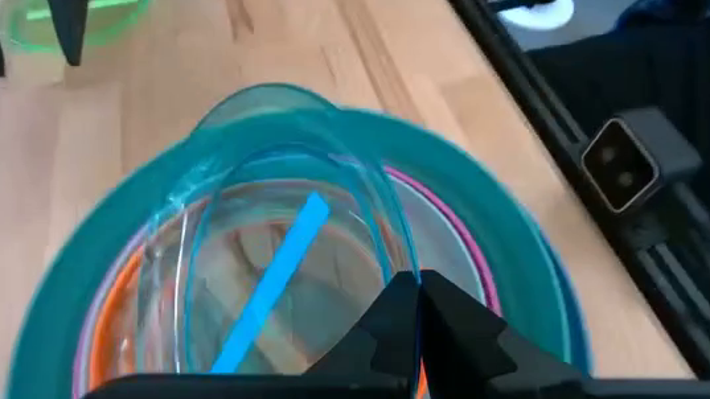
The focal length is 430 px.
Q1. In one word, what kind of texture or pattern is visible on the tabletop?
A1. Woodgrain

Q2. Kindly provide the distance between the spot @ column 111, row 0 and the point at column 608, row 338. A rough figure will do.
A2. 0.48 m

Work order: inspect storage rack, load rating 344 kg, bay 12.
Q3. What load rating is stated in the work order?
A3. 344 kg

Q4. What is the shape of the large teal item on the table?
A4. Round, like a disc

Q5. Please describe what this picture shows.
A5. A clear, teal-tinted container with a bright blue strip on it is seen over a stack of colourful round dishes on a wooden surface, with dark gripper parts at the edge of the view.

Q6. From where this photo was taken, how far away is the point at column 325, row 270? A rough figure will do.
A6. 0.24 m

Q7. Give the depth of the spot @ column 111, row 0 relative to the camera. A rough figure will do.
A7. 0.41 m

